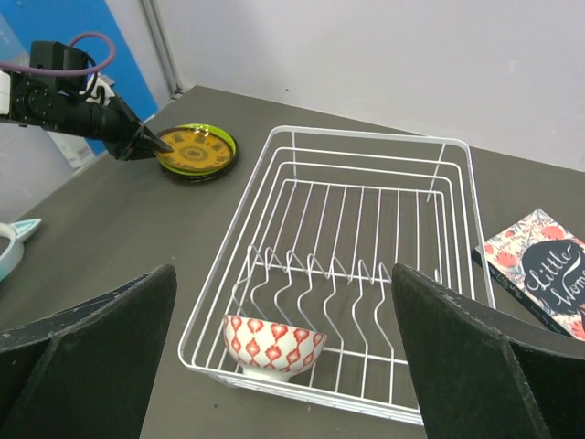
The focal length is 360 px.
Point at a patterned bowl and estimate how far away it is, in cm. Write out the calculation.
Pixel: (271, 351)
Opposite edges: (225, 342), (316, 359)
Size in the image = sqrt((316 - 225)**2 + (359 - 342)**2) = 93 px
Real size ~ 9.5 cm
Depth = focal length * real size / size in the image = 360 * 9.5 / 93 = 36.8 cm
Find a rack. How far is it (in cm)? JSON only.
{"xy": [338, 206], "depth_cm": 62.3}
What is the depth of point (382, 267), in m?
0.534
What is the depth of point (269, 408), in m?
0.416
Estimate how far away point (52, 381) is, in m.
0.071
